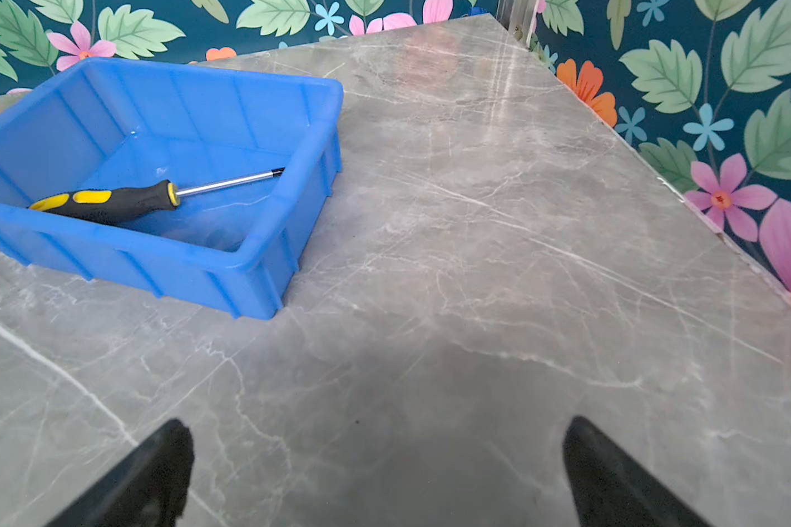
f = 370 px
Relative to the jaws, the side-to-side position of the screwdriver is fifteen centimetres to the left.
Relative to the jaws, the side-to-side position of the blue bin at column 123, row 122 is eighteen centimetres to the left.
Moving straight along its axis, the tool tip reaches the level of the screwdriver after fourteen centimetres.
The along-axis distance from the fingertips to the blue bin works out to twenty-two centimetres.
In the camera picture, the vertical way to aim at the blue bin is up.
